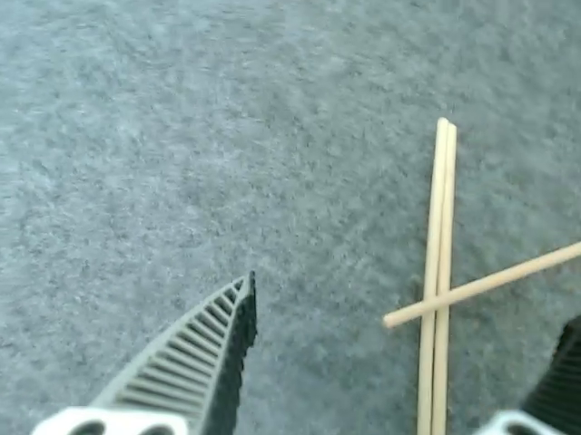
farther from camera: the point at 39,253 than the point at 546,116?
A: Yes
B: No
B
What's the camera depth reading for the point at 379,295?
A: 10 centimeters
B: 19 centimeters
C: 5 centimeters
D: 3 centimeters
B
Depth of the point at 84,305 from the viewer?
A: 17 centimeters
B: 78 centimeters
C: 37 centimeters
A
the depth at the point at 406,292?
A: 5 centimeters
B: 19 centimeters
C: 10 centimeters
B
